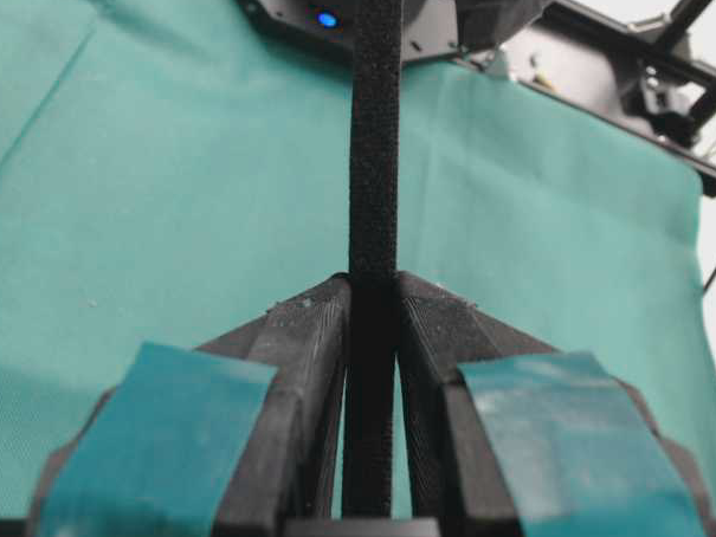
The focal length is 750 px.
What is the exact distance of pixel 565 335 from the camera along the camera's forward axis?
480 millimetres

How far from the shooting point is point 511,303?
47.9 centimetres

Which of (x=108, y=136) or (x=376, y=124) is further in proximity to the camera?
(x=108, y=136)

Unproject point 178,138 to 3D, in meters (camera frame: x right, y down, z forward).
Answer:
(-0.108, -0.078, 0.453)

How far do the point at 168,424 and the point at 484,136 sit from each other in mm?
523

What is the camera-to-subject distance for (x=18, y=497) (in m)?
0.301

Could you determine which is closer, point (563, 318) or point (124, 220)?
point (124, 220)

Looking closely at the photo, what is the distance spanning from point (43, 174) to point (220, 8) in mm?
202

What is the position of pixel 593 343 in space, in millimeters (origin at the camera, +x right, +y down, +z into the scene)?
(151, 48, 486)

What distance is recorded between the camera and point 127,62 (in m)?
0.475

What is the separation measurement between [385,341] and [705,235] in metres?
0.547

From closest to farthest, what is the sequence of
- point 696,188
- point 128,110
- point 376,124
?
point 376,124, point 128,110, point 696,188

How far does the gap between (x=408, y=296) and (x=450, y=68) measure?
50.6cm

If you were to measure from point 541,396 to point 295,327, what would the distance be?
4.3 centimetres

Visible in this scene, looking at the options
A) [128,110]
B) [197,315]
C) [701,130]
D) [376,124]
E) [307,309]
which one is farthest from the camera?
[701,130]

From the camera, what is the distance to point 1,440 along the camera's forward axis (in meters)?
0.310

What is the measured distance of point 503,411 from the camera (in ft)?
0.262

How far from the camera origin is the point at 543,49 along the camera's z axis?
72.2 centimetres

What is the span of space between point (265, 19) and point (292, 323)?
459 millimetres

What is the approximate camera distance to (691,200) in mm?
625

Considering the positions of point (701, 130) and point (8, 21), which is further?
point (701, 130)

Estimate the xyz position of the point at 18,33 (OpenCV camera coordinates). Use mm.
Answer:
(-206, -142, 451)

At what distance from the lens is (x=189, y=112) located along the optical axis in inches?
18.51
